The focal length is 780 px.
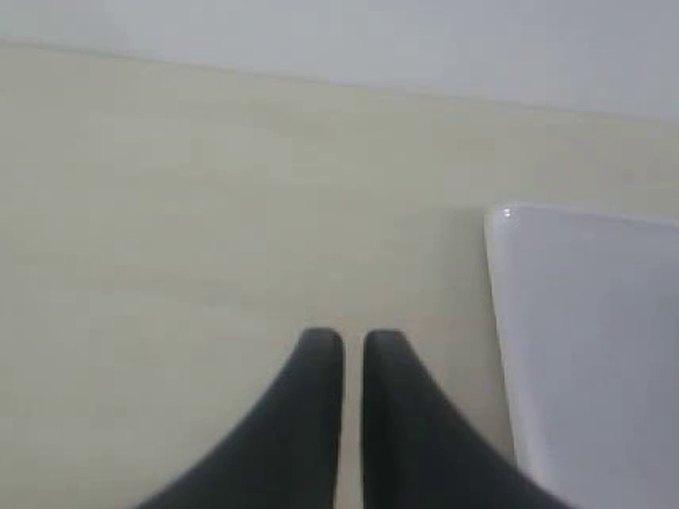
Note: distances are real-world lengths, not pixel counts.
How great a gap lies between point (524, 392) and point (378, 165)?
0.222 meters

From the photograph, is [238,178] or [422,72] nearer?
[238,178]

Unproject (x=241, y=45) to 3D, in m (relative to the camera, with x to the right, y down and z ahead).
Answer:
(-0.081, -0.173, 0.639)

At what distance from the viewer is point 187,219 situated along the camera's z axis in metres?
0.487

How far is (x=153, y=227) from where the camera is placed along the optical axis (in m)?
0.478

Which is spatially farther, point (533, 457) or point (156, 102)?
point (156, 102)

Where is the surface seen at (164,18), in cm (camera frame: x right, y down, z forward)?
(-14.2, -19.2, 63.0)

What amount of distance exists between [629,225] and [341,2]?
0.282m

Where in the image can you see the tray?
(668,382)

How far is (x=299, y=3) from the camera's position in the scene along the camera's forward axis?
0.617 m

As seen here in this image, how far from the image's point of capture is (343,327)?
1.366 ft

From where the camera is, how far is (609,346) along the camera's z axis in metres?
0.422

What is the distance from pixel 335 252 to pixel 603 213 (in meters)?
0.192

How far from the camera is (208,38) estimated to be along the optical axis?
0.638 metres

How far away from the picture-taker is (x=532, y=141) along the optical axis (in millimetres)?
603

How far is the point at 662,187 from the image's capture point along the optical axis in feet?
1.826

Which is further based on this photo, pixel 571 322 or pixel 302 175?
pixel 302 175

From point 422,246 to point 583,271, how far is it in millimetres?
99
